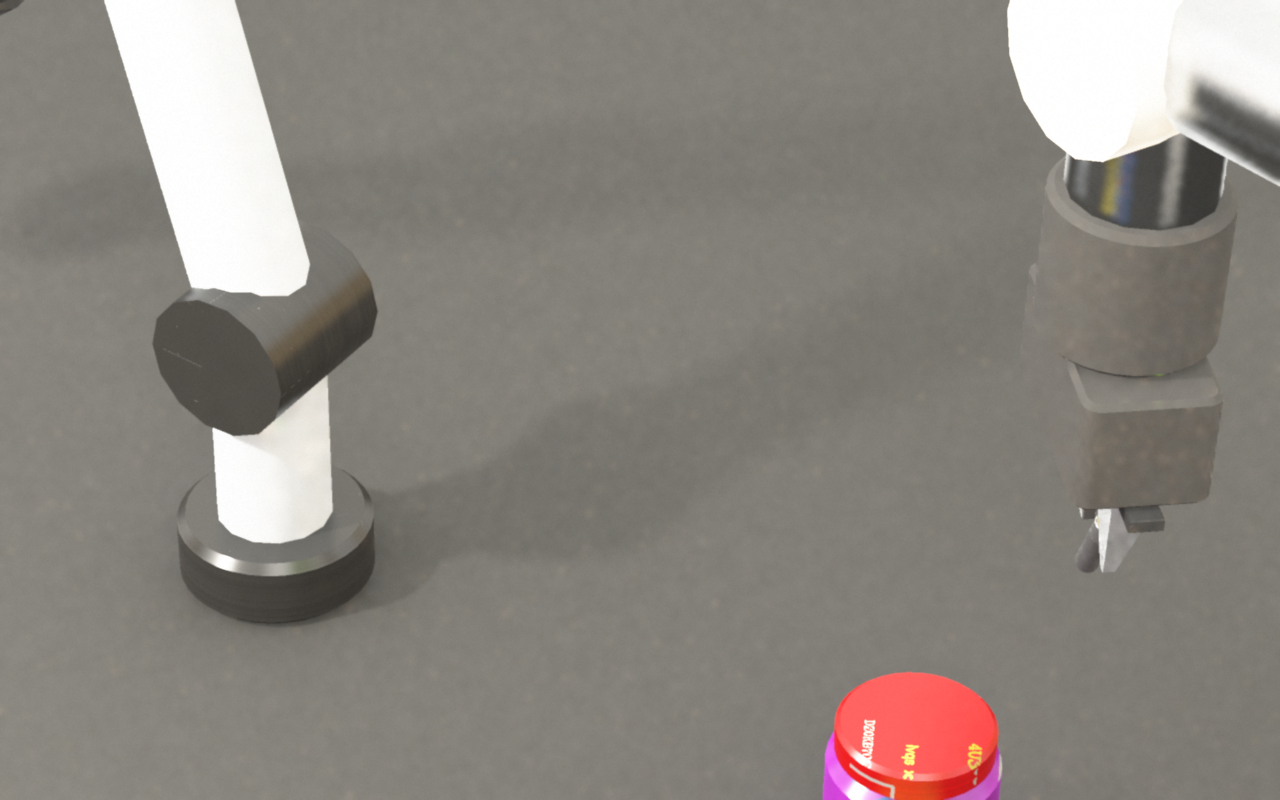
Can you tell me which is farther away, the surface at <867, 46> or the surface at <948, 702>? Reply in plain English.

Measured from the camera, the farther of the surface at <867, 46> and the surface at <948, 702> is the surface at <867, 46>.

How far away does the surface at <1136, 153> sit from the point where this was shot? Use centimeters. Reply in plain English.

The range from the camera to the surface at <1136, 153> is 136 cm.

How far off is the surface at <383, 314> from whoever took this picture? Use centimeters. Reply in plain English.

Measured from the camera, the surface at <383, 314> is 186 cm away.

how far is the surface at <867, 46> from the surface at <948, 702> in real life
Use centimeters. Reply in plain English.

The distance of the surface at <948, 702> from the surface at <867, 46> is about 70 cm.

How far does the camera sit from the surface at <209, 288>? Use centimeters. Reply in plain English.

Seen from the camera, the surface at <209, 288> lies at a depth of 158 cm.

